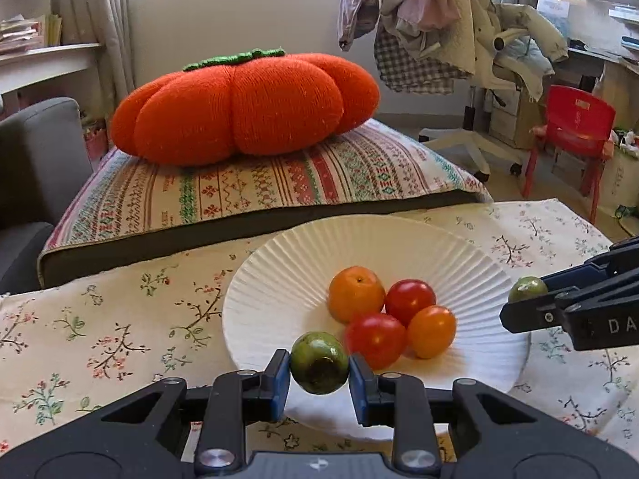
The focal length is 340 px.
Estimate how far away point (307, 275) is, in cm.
27.0
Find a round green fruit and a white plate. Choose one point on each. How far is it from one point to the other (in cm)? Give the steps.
Round green fruit: pixel (319, 364), depth ≈ 14.1 cm
White plate: pixel (282, 260), depth ≈ 27.0 cm
Offset in the image plane ≈ 5.9 cm
Depth offset = 27.0 - 14.1 = 12.9 cm
Distance = √(offset in the image plane² + depth offset²) = √(5.9² + 12.9²) = 14.2 cm
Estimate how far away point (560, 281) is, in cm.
17.3
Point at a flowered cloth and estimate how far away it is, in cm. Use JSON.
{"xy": [76, 333], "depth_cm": 23.3}
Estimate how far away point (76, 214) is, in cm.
30.9
